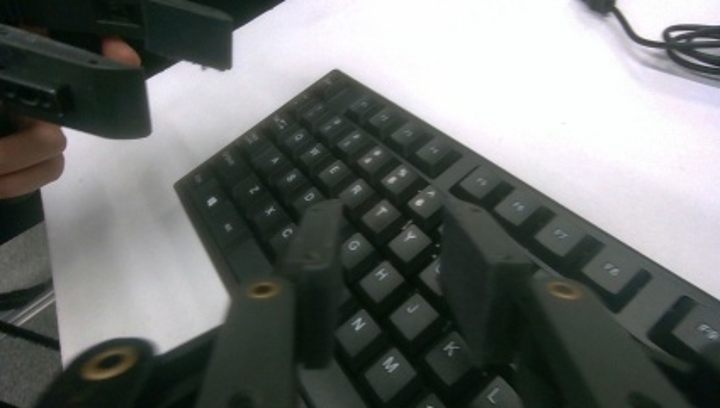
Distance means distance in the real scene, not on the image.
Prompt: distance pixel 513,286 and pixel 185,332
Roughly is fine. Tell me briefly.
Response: Pixel 513,286 and pixel 185,332 are 16cm apart.

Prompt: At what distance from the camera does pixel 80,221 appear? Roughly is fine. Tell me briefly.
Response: The camera sees pixel 80,221 at a depth of 24cm.

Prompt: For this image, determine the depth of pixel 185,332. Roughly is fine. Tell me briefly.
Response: Pixel 185,332 sits 18cm from the camera.

